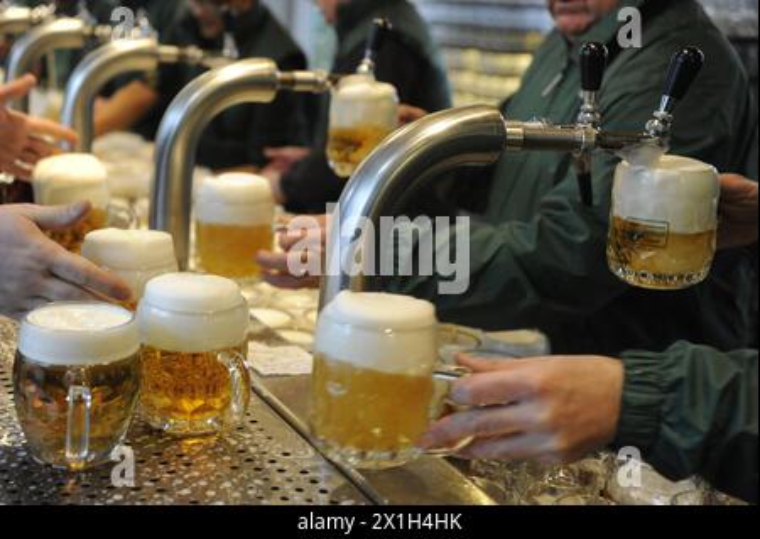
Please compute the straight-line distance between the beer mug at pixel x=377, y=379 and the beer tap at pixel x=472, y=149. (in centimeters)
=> The distance is about 28.5 centimeters.
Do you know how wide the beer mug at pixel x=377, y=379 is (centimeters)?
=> Close to 12.8 centimeters.
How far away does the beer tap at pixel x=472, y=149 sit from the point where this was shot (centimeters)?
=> Somewhere near 169.9 centimeters.
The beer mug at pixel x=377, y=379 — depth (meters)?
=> Somewhere near 1.531 meters.
